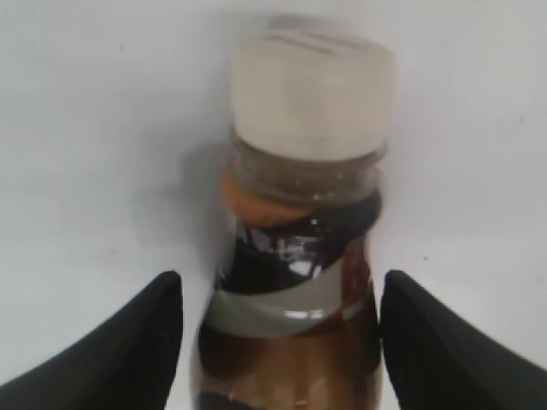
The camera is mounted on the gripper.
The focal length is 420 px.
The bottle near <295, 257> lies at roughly 3 inches from the camera.
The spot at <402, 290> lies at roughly 4 inches from the camera.
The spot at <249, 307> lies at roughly 4 inches from the camera.
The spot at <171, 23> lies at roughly 4 inches from the camera.
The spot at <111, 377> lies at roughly 3 inches from the camera.
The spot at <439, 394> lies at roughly 3 inches from the camera.
